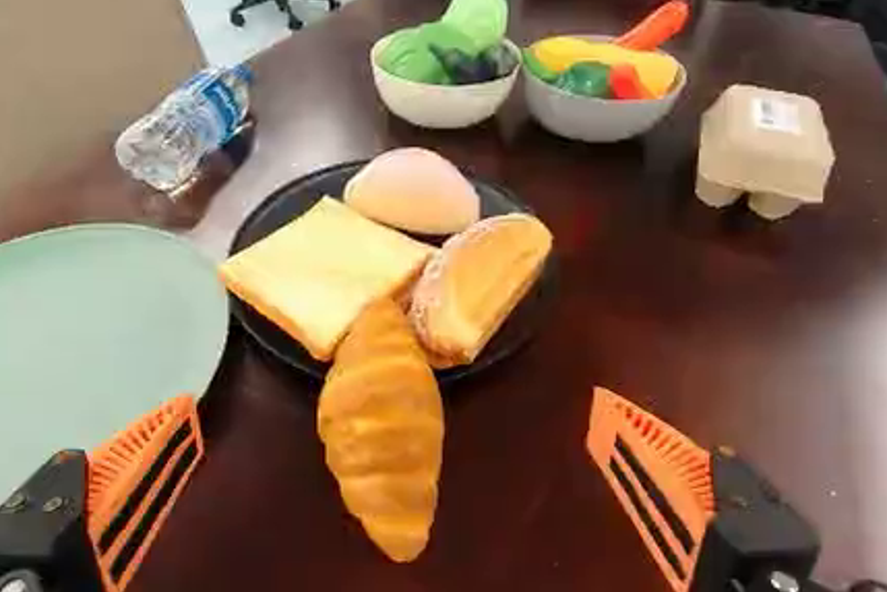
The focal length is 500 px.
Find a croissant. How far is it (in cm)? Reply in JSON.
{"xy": [385, 454], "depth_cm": 24.4}
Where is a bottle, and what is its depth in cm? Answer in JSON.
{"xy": [182, 131], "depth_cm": 46.9}
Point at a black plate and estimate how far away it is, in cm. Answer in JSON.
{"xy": [513, 334], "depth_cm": 33.9}
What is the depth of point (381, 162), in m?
0.408
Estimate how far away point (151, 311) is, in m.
0.362
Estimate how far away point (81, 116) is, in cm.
80.0
